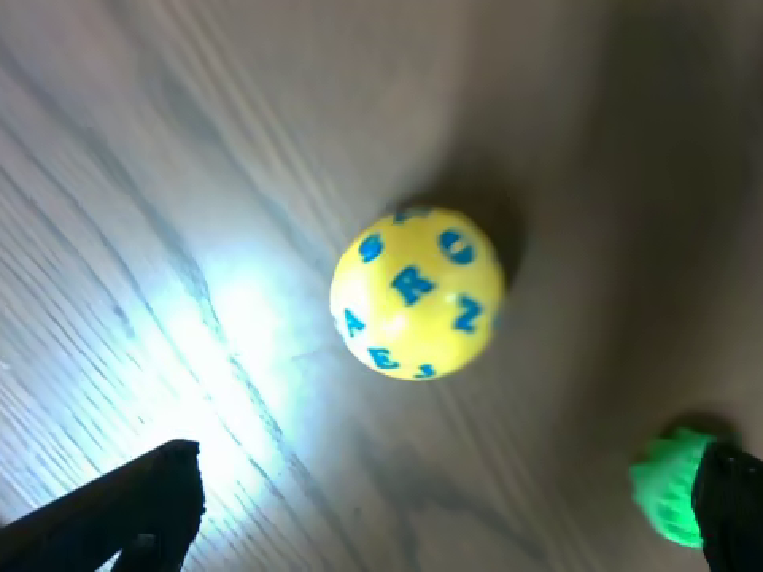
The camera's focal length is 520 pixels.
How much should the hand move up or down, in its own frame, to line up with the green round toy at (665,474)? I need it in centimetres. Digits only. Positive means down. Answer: 11.1
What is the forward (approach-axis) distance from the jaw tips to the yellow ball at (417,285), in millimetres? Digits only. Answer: 83
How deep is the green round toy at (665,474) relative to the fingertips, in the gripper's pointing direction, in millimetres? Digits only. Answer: 105
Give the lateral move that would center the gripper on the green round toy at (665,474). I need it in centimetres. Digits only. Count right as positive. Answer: 10.5
